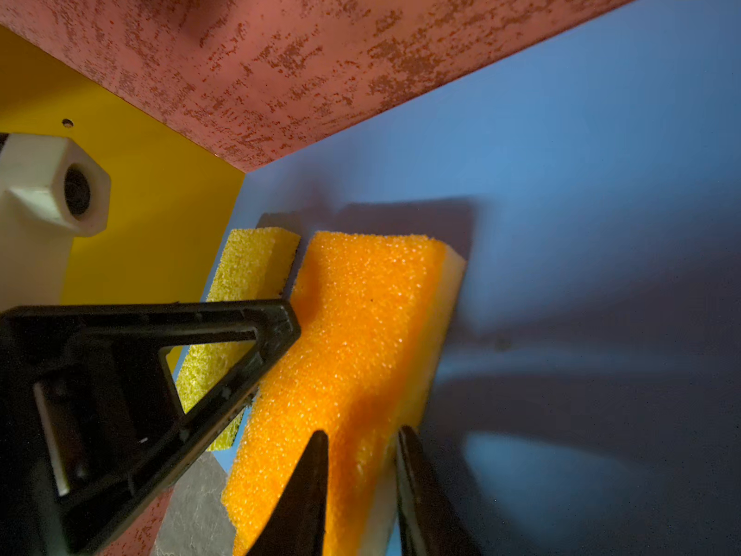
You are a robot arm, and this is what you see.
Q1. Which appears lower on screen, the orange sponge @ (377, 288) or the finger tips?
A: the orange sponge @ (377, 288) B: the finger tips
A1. B

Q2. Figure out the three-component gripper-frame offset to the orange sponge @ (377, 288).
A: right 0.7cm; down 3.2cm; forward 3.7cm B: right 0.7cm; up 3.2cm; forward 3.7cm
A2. B

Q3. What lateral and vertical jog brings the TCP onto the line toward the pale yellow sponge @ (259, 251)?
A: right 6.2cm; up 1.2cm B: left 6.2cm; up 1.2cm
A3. B

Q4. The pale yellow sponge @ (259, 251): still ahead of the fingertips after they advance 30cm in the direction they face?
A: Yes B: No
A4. B

